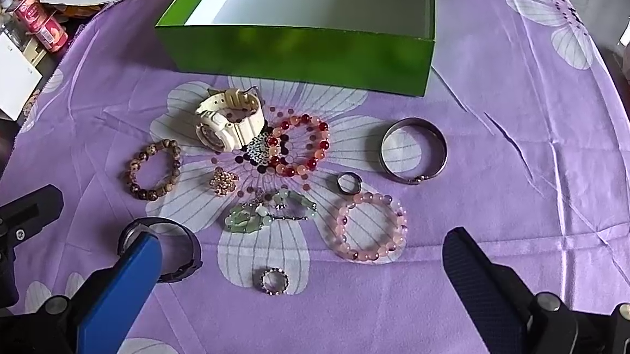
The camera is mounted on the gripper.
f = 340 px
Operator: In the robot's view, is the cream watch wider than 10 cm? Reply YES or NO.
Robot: NO
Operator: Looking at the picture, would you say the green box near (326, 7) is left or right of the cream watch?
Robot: right
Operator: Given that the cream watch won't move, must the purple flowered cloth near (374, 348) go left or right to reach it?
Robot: left
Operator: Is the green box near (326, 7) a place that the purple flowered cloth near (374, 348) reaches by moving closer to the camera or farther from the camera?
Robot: farther
